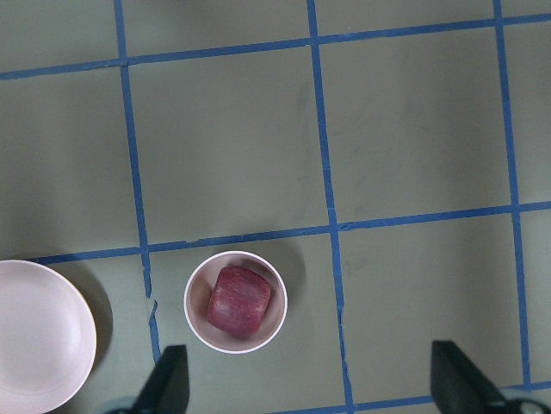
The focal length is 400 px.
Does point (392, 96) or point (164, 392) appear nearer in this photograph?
point (164, 392)

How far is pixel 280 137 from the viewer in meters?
0.51

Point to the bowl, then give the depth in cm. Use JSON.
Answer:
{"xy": [196, 323], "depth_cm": 47.2}

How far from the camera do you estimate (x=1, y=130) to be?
503 millimetres

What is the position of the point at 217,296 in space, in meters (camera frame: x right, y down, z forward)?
(-0.069, 0.101, 0.463)

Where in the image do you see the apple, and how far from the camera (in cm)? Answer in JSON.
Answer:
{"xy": [239, 300], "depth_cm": 46.0}

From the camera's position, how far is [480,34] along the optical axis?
502 mm

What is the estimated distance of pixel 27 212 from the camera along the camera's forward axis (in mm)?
508

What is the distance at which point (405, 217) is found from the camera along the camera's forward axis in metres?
0.51

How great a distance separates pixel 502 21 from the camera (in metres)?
0.50

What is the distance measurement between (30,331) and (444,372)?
21.23 inches

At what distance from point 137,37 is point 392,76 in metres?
0.32

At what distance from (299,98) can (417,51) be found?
161 millimetres

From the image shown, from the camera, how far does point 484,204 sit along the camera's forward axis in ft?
1.68

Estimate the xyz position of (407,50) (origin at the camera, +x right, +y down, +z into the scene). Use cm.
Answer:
(16.5, -19.8, 50.2)

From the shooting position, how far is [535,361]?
524mm

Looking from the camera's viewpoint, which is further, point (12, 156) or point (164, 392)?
point (12, 156)

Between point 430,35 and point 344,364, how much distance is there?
434mm
